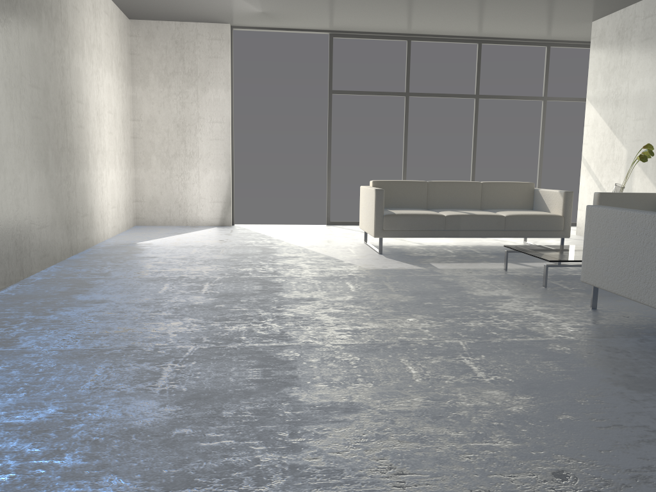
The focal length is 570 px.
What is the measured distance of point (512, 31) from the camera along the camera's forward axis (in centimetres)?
715

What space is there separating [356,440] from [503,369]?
857mm

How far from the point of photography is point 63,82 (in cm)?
459

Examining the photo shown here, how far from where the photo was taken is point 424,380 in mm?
2117

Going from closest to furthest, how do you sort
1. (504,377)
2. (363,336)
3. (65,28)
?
1. (504,377)
2. (363,336)
3. (65,28)

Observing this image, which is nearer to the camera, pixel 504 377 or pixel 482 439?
pixel 482 439

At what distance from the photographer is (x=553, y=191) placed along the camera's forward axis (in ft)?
18.0

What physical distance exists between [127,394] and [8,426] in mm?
369

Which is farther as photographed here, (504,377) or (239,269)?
(239,269)

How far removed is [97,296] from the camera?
336 centimetres

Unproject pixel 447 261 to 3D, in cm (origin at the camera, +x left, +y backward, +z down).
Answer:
(-102, -485, 13)

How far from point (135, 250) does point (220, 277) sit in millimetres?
1576

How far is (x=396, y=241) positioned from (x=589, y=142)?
267cm

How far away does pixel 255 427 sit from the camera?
5.64 ft

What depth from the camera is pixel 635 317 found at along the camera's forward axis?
3082 mm

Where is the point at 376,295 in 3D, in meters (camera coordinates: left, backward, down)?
(-0.30, -3.51, 0.31)

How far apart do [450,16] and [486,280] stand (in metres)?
3.76

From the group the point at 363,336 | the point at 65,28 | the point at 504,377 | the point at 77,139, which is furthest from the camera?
the point at 77,139

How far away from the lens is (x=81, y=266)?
14.1 ft

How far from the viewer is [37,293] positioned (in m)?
3.41

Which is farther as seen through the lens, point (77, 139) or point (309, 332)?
point (77, 139)

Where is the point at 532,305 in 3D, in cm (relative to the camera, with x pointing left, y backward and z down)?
(-119, -331, 35)

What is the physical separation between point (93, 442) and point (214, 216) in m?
5.81
